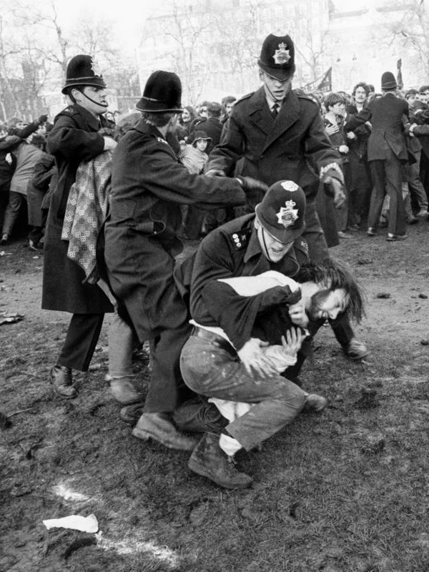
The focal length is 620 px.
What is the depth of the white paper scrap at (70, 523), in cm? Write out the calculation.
Edges: (43, 525), (98, 523)
True size ≈ 27.4 cm
Size in pixels = √((98 − 43)² + (525 − 523)²) = 55 px
Depth = focal length × true size ÷ size in pixels = 620 × 27.4 ÷ 55 = 308.9 cm
